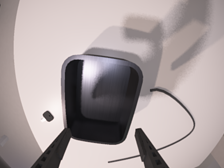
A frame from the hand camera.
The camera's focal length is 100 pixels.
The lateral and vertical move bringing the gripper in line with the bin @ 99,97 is 1 centimetre left and 1 centimetre up.
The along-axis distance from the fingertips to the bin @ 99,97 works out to 8 centimetres.
